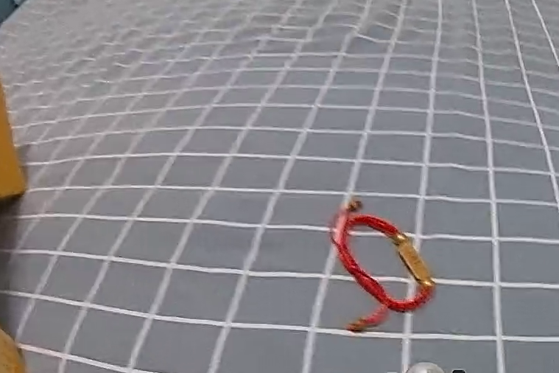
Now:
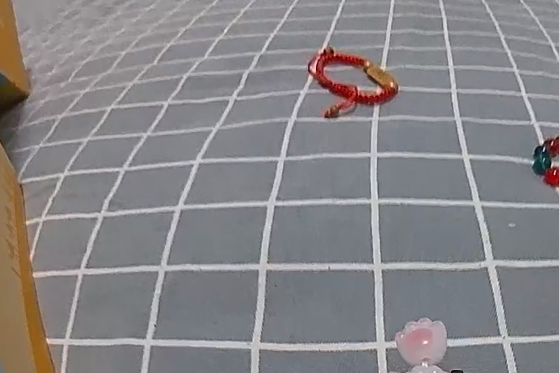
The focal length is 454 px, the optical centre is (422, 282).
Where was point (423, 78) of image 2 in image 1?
[463, 259]
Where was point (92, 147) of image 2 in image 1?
[93, 320]
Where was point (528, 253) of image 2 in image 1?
out of view
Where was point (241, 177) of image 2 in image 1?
out of view
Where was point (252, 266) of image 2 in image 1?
out of view
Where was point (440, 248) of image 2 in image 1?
out of view
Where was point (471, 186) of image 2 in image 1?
out of view
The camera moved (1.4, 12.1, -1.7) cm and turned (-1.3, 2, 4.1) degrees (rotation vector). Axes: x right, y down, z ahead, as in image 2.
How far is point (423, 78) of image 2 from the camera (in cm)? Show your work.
Match in image 1: (463, 259)
Lens distortion: too large to triangulate
Estimated depth ≈ 29.6 cm
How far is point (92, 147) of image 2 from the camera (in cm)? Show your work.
Match in image 1: (93, 320)
Lens distortion: too large to triangulate
Estimated depth ≈ 23.1 cm
